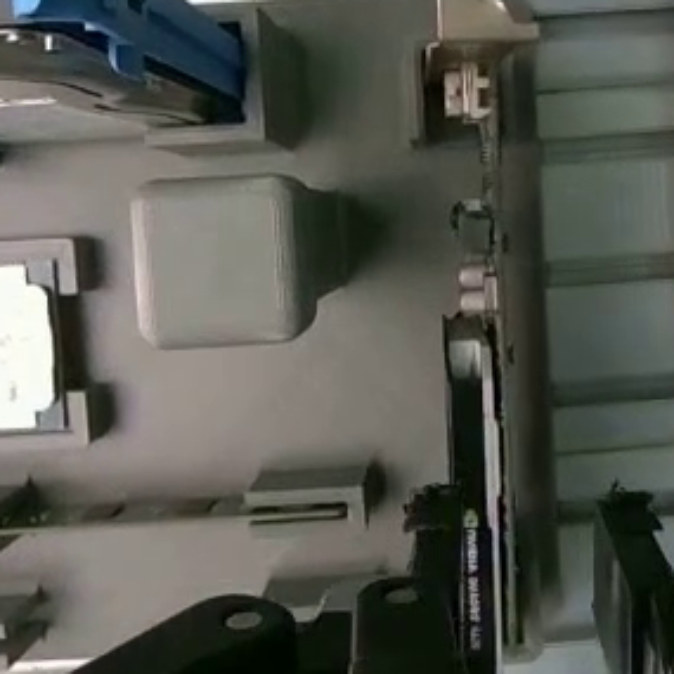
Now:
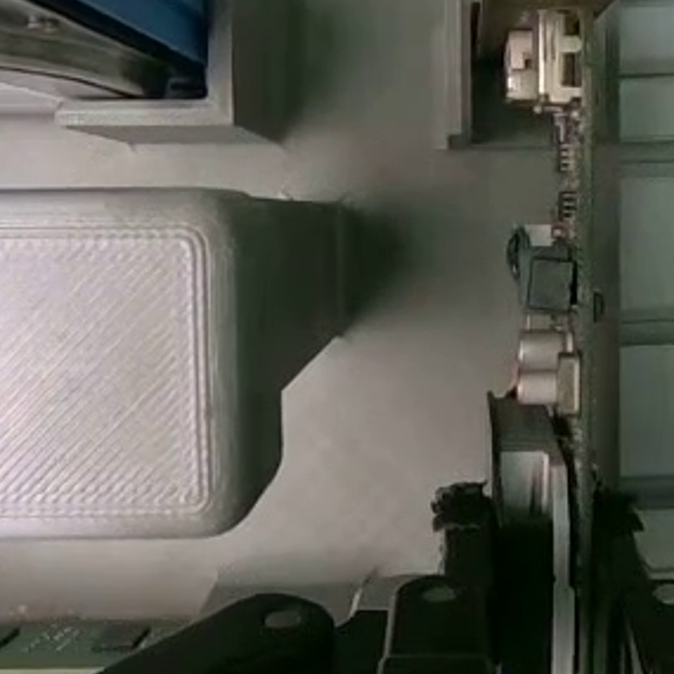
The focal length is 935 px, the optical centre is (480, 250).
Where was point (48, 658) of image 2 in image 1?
[150, 518]
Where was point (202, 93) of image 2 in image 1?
[241, 119]
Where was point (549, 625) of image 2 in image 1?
[483, 445]
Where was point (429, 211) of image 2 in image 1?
[402, 195]
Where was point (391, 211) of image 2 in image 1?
[374, 196]
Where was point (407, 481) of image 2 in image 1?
[394, 390]
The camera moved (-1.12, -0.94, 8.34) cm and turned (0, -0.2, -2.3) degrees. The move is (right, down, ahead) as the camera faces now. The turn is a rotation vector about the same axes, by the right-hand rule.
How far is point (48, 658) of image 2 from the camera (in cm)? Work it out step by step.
In image 1: (150, 518)
Lens distortion: small
Corrected for the turn = (150, 518) rotated by (0, 0.2, 2.3) degrees = (143, 504)
Parallax in y = 504 − 658 = -154 px
Pixels from centre = 504 − 250 = 254 px
Depth = (focal length × move down − pixels from centre × move ahead) / parallax = (935 × (-0.94) − 254 × 8.34) / (-154) = (-878.9 − 2118.36) / (-154) = -2997.26 / (-154) = 19.5 cm
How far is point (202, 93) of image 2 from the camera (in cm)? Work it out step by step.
In image 1: (241, 119)
Lens distortion: small
Corrected for the turn = (241, 119) rotated by (0, 0.2, 2.3) degrees = (250, 110)
Parallax in x = 250 − 202 = 48 px
Pixels from centre = 250 − 480 = -230 px
Depth = (focal length × move right − pixels from centre × move ahead) / parallax = (935 × (-1.12) − (-230) × 8.34) / 48 = (-1047.2 − (-1918.2)) / 48 = 871 / 48 = 18.1 cm
